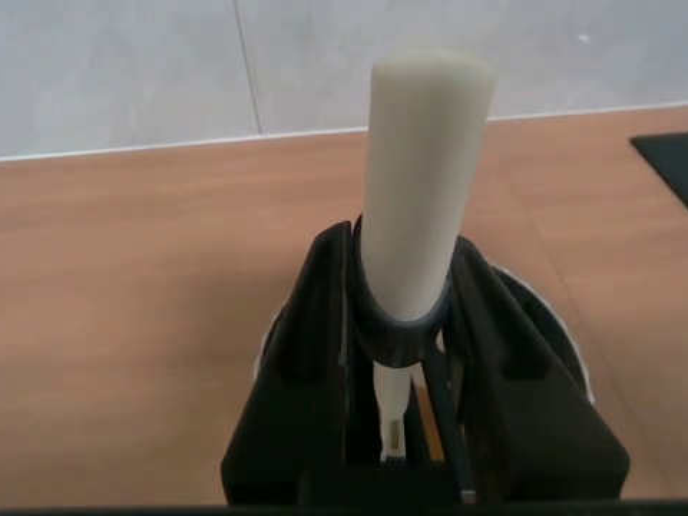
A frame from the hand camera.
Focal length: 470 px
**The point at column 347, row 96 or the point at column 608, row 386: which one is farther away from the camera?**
the point at column 347, row 96

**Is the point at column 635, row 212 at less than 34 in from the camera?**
yes

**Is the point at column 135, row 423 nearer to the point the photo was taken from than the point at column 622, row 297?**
yes

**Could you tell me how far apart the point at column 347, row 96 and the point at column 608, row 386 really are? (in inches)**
approximately 19.2 in

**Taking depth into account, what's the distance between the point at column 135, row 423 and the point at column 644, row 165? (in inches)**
approximately 28.1 in

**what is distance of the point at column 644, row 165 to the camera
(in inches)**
approximately 25.6 in

